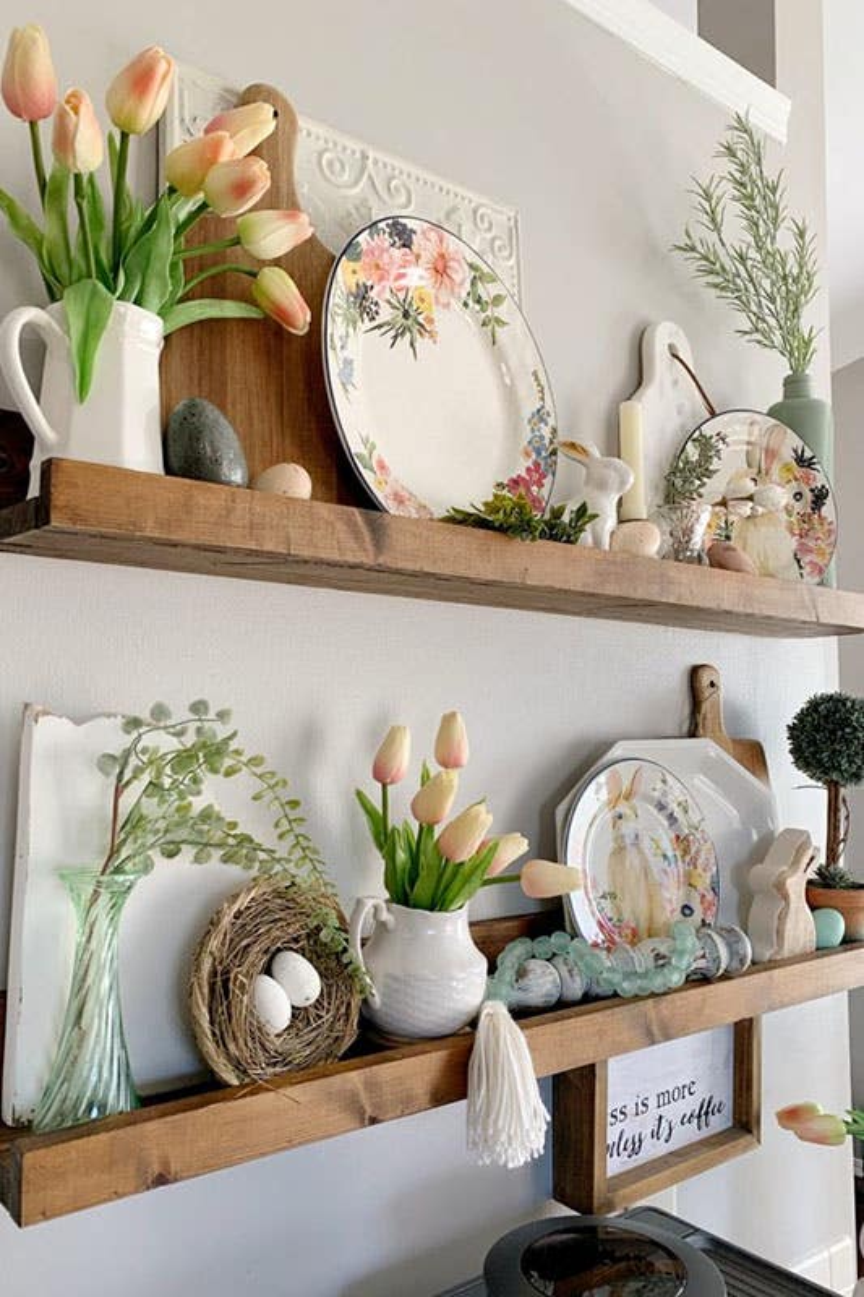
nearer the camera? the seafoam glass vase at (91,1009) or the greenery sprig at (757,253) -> It looks like the seafoam glass vase is nearer.
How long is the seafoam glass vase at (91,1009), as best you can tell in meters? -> I'd say 0.19 m.
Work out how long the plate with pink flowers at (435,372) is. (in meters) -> Roughly 0.27 m at its longest.
